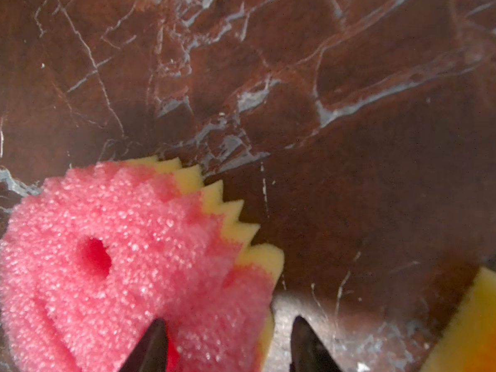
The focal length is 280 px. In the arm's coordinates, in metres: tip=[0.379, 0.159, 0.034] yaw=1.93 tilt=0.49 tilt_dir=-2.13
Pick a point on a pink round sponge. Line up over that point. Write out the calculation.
Pink round sponge: at (79, 306)
Spot straight below the gripper: (222, 328)
Gap right in the picture ≈ -0.052 m
Gap up in the picture ≈ 0.003 m
Picture right, in the arm's axes = (cos(yaw), sin(yaw)) = (cos(1.93), sin(1.93)) = (-0.352, 0.936)
Picture up, in the arm's axes = (-sin(yaw), cos(yaw)) = (-0.936, -0.352)
Move = gap right * picture right + gap up * picture up = -0.052 * (-0.352, 0.936) + 0.003 * (-0.936, -0.352) = (0.015, -0.050) m
New position = tip + move = (0.379, 0.159) + (0.015, -0.050) = (0.394, 0.109) m
Distance to move = sqrt(0.015^2 + (-0.050)^2) = 0.052 m
Lined up already (within 0.02 m)? 0.052 >= 0.02, so no
